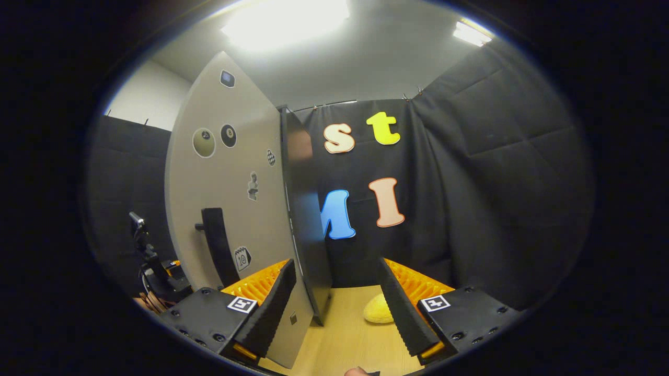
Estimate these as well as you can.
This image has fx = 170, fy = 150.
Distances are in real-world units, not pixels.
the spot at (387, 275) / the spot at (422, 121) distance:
42.3 in.
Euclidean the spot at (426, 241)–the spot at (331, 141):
33.2 in.
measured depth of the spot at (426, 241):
30.2 in.
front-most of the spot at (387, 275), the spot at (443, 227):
The spot at (387, 275).
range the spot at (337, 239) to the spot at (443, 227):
22.4 in.
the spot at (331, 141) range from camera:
37.9 in.
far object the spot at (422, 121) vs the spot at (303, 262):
The spot at (422, 121).
